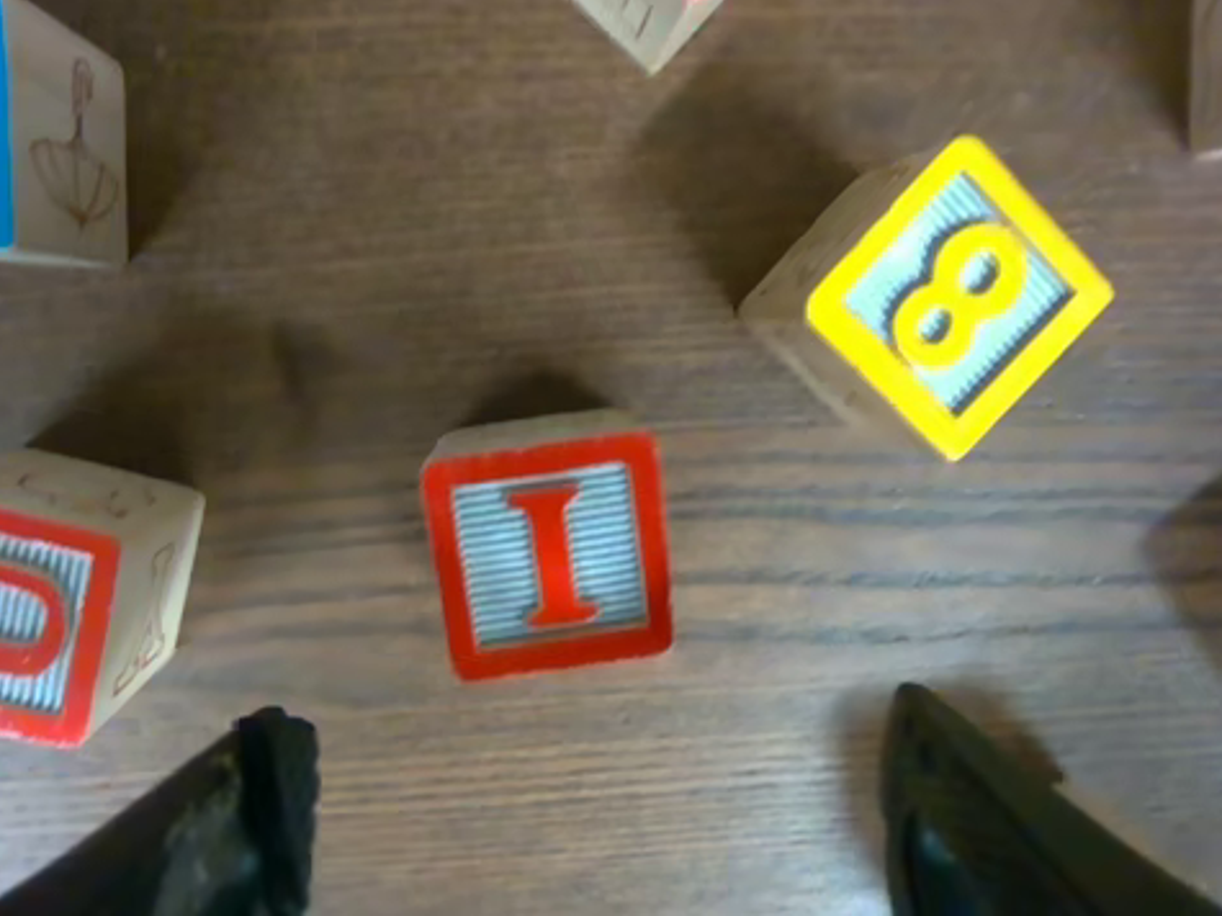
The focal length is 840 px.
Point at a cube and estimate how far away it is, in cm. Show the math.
Pixel: (536, 487)
Edges: (437, 560), (663, 526)
Apparent size = sqrt((663 - 437)**2 + (560 - 526)**2) = 229 px
True size ~ 2.9 cm
Distance = focal length * true size / apparent size = 840 * 2.9 / 229 = 10.6 cm
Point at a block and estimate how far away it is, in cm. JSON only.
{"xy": [34, 544], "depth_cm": 10.4}
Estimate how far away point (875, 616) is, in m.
0.144
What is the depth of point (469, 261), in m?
0.131
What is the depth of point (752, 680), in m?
0.145
